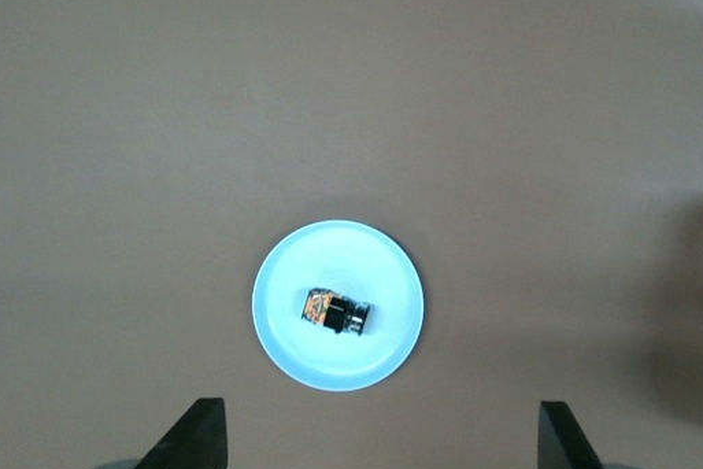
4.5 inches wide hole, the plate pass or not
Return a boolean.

False

